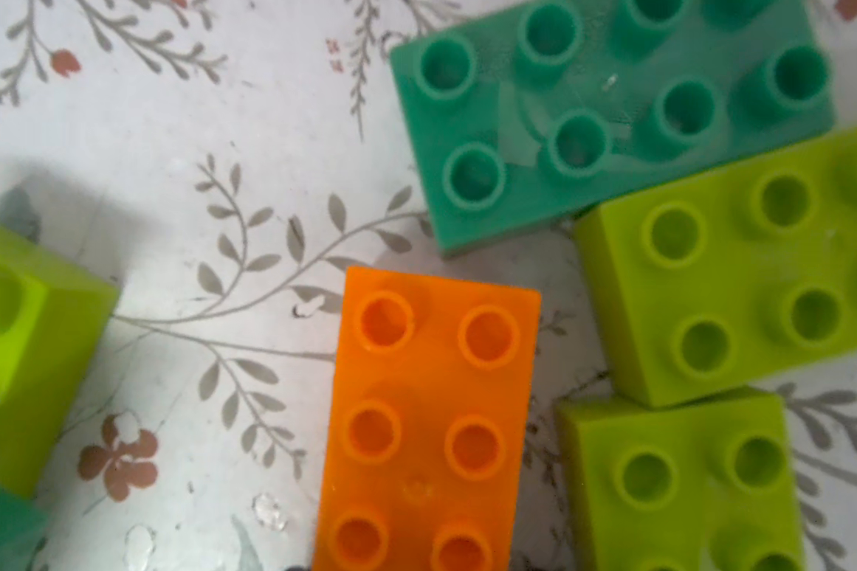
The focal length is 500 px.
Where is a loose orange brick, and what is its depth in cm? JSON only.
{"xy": [425, 476], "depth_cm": 8.5}
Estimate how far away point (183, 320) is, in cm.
10.2
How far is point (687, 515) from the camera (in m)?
0.076
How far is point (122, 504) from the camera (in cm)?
10.3
